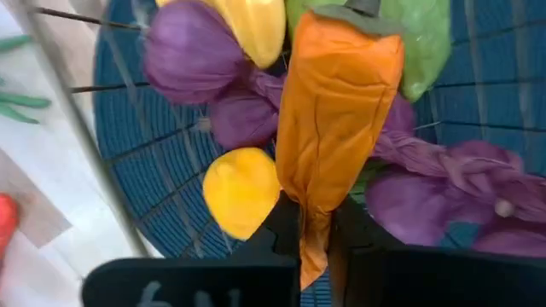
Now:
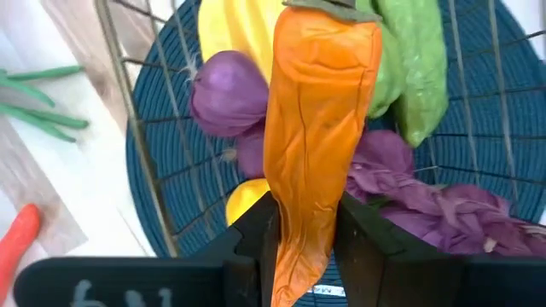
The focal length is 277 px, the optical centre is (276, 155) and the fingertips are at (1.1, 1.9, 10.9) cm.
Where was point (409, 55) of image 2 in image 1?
out of view
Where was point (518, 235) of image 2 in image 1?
[536, 194]
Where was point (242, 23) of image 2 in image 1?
out of view
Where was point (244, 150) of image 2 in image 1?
[216, 117]
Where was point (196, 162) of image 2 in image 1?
[160, 135]
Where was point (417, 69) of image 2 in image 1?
[415, 7]
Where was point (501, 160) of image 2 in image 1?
[513, 109]
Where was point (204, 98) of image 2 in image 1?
[158, 58]
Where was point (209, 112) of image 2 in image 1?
[168, 75]
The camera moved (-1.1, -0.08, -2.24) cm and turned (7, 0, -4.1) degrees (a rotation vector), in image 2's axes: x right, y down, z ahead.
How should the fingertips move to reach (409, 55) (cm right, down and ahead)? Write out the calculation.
Same point in image 1: out of view, so can't triangulate
Estimated depth ≈ 18.8 cm
Right of the camera = (x − centre x) × depth / focal length = (409 − 276) × 18.8 / 277 = 9.0 cm
Down from the camera = (y − centre y) × depth / focal length = (55 − 155) × 18.8 / 277 = -6.8 cm
Offset = (right, down, depth) − fingertips = (9.0, -6.8, 18.8) − (1.1, 1.9, 10.9) = (7.9, -8.7, 7.9) cm
Between the fingers? no
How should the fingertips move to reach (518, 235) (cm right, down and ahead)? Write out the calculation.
Same point in image 1: (536, 194)
Lens distortion: small
Without the rotation = (536, 194) rotated by (-7, 0, 4.1) degrees = (539, 249)
Parallax in x = 539 − 518 = 21 px
Pixels from centre = 539 − 276 = 263 px
Depth = (focal length × move right − pixels from centre × move ahead) / parallax = (277 × (-1.1) − 263 × (-2.24)) / 21 = (-304.7 − (-589.12)) / 21 = 284.42 / 21 = 13.5 cm
Right of the camera ≈ 12.0 cm
Down from the camera ≈ 4.0 cm
Offset = (right, down, depth) − fingertips = (12.0, 4.0, 13.5) − (1.1, 1.9, 10.9) = (10.9, 2.1, 2.6) cm
Between the fingers? no
